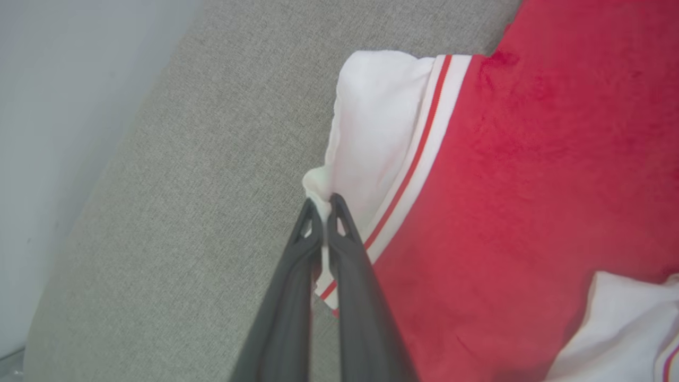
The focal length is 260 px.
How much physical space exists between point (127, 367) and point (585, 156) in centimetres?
35.3

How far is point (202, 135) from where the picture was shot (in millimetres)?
196

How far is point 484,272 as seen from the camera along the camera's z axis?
5.90 inches

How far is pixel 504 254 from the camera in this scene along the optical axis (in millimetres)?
148

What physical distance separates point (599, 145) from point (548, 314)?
10.1cm

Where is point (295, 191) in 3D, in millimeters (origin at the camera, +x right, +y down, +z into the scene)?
(-29, 6, 174)

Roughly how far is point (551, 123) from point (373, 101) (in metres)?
0.104

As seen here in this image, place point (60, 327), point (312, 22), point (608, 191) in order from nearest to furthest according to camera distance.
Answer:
1. point (608, 191)
2. point (312, 22)
3. point (60, 327)

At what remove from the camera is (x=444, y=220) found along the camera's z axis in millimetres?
154

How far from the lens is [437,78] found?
0.158m

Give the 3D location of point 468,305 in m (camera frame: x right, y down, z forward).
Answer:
(0.077, 0.072, 0.152)

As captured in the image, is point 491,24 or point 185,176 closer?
point 491,24

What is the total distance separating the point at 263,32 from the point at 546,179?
21.3cm

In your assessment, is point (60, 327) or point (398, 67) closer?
point (398, 67)

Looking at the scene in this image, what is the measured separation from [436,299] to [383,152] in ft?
0.311

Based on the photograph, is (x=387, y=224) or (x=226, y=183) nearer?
(x=387, y=224)

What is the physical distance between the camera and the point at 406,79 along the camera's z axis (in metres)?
0.162

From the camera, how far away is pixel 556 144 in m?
0.145

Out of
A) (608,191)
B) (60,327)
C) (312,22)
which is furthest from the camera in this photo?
(60,327)

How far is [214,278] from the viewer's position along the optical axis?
0.183 metres

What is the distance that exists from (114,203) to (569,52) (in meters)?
0.345

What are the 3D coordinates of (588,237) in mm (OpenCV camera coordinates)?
(140, 30, 139)

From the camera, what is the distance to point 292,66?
0.183 metres
